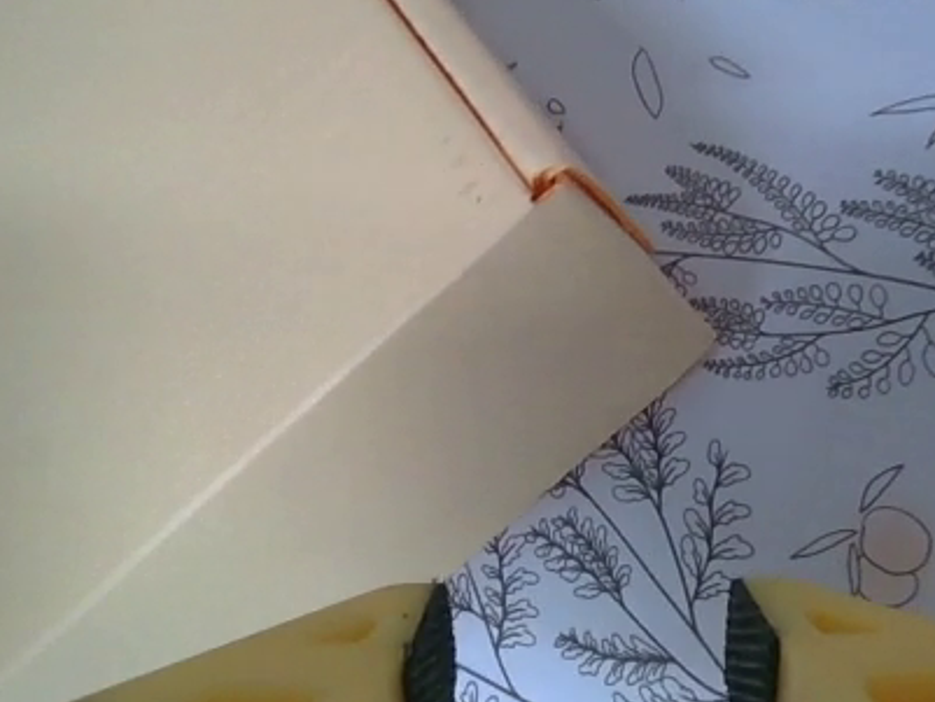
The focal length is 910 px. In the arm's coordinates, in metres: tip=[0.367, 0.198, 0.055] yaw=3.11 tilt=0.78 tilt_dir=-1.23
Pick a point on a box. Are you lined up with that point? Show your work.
Box: at (180, 302)
Spot straight below the gripper: (690, 595)
Offset right in the picture ≈ -0.056 m
Offset up in the picture ≈ 0.040 m
Picture right, in the arm's axes = (cos(yaw), sin(yaw)) = (cos(3.11), sin(3.11)) = (-1.000, 0.032)
Picture up, in the arm's axes = (-sin(yaw), cos(yaw)) = (-0.032, -1.000)
Move = offset right × picture right + offset up × picture up = -0.056 × (-1.000, 0.032) + 0.040 × (-0.032, -1.000) = (0.055, -0.042) m
Target = tip + move = (0.367, 0.198) + (0.055, -0.042) = (0.422, 0.156) m
Length of the move = √(0.055² + (-0.042)²) = 0.069 m
Lined up (within 0.02 m)? 0.069 ≥ 0.02, so no
